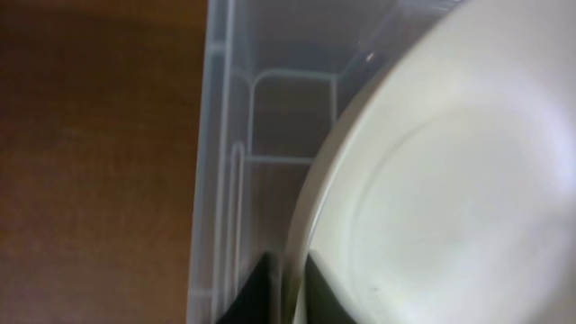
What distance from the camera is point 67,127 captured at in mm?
219

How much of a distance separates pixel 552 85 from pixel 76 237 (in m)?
0.295

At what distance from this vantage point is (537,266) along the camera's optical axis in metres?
0.158

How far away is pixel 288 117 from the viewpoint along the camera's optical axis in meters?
0.243

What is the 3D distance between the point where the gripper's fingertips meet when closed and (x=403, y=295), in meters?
0.083

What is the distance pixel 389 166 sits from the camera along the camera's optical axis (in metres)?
0.126

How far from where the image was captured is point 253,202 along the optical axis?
0.748 feet

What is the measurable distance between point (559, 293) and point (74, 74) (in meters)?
0.349

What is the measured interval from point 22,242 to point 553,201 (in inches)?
13.05

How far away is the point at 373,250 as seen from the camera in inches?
5.26

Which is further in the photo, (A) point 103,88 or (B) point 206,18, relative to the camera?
(B) point 206,18

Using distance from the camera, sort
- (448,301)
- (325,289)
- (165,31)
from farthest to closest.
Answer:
1. (165,31)
2. (448,301)
3. (325,289)

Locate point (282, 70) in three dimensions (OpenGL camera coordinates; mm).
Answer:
(-6, 79, -250)

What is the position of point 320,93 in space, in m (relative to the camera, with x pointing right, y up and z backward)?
(0.027, 0.060, -0.250)

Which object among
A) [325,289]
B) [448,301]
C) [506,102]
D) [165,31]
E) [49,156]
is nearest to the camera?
[325,289]

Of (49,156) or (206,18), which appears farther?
(206,18)

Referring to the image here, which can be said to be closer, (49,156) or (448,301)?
(448,301)

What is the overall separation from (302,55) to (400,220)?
0.175 m

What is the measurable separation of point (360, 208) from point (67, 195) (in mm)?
210

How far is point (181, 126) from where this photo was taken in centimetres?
23.1

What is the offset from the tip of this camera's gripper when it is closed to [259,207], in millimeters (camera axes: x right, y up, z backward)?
(-22, -1, -133)

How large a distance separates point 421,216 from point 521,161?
60 mm

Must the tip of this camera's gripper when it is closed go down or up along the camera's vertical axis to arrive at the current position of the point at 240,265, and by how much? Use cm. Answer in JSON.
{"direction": "down", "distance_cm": 4.4}

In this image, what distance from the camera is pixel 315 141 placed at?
24.2 cm

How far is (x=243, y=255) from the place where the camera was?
0.221m

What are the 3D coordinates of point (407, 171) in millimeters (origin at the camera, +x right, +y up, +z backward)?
(53, -4, -130)

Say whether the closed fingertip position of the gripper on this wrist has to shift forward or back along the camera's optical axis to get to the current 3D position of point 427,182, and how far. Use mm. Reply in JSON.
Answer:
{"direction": "forward", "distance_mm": 39}
